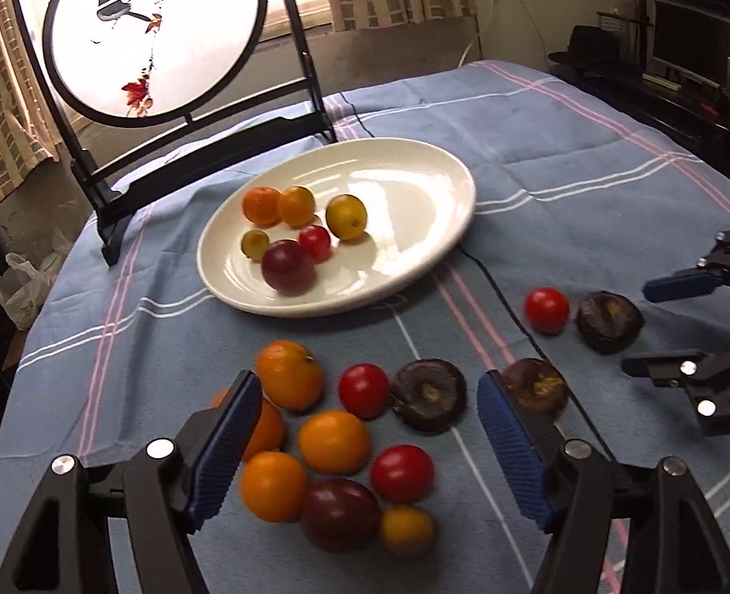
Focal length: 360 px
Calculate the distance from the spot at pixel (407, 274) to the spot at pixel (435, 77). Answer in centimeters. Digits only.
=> 58.6
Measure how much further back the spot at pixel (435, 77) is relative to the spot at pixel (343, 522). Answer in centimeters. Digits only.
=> 48.1
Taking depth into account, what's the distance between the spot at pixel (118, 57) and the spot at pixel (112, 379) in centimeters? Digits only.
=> 37.4
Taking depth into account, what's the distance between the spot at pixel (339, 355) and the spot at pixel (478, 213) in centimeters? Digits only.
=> 18.1
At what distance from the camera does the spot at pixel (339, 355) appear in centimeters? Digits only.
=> 24.0
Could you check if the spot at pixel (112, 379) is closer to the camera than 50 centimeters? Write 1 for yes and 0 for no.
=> 1
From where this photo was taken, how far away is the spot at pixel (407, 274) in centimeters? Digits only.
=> 22.8
